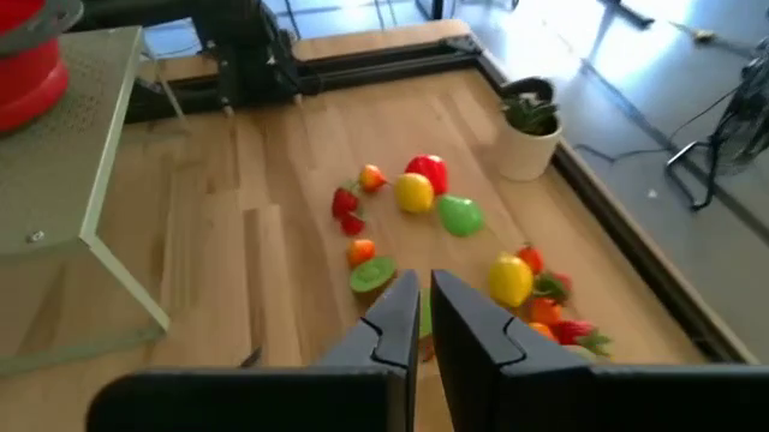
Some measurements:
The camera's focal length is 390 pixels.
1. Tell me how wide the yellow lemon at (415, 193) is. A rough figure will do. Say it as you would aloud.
Forty-four millimetres.
